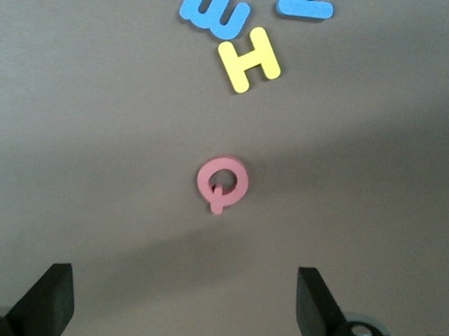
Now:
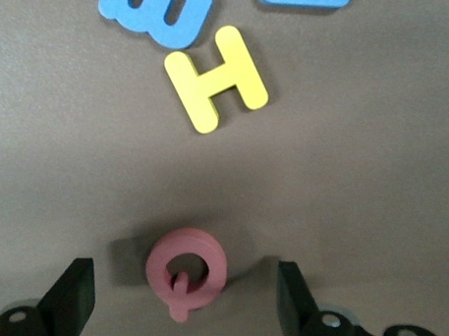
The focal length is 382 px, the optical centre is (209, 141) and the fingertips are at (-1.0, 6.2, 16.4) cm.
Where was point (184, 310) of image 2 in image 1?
[220, 206]
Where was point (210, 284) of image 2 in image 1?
[238, 190]
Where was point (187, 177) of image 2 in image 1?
[225, 122]
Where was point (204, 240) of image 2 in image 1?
[235, 161]
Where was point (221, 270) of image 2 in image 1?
[245, 181]
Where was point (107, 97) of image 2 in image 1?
[179, 68]
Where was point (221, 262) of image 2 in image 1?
[246, 176]
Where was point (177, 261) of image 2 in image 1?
[216, 174]
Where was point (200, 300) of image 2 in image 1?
[231, 199]
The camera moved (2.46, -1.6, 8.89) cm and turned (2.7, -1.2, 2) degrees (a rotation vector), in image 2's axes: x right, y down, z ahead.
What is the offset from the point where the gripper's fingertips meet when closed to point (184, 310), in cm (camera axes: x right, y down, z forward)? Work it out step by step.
In image 1: (220, 206)
Lens distortion: small
Without the rotation = (220, 206) rotated by (-2.7, 1.2, -2) degrees = (231, 224)
Shift in y = 224 − 310 = -86 px
Pixels from centre = 224 − 141 = 83 px
Depth = (focal length × move down − pixels from centre × move ahead) ÷ shift = (382 × (-1.6) − 83 × 8.89) ÷ (-86) = (-611.2 − 737.87) ÷ (-86) = -1349.07 ÷ (-86) = 15.7 cm
Right of the camera = (x − centre x) × depth ÷ focal length = (184 − 209) × 15.7 ÷ 382 = -1.0 cm
Down from the camera = (y − centre y) × depth ÷ focal length = (310 − 141) × 15.7 ÷ 382 = 6.9 cm
From the fingertips = (right, down, depth) − fingertips = (-1.0, 6.9, 15.7) − (-1.0, 6.2, 16.4) = (0.0, 0.7, -0.7) cm
If I closed now, would that point be between the fingertips? yes
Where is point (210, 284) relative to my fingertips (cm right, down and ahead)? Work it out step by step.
In image 1: (238, 190)
Lens distortion: small
Without the rotation = (238, 190) rotated by (-2.7, 1.2, -2) degrees = (248, 207)
Shift in y = 207 − 284 = -77 px
Pixels from centre = 207 − 141 = 66 px
Depth = (focal length × move down − pixels from centre × move ahead) ÷ shift = (382 × (-1.6) − 66 × 8.89) ÷ (-77) = (-611.2 − 586.74) ÷ (-77) = -1197.94 ÷ (-77) = 15.6 cm
Right of the camera = (x − centre x) × depth ÷ focal length = (210 − 209) × 15.6 ÷ 382 = 0.0 cm
Down from the camera = (y − centre y) × depth ÷ focal length = (284 − 141) × 15.6 ÷ 382 = 5.8 cm
From the fingertips = (right, down, depth) − fingertips = (0.0, 5.8, 15.6) − (-1.0, 6.2, 16.4) = (1.0, -0.4, -0.8) cm
If I closed now, would that point be between the fingertips? yes
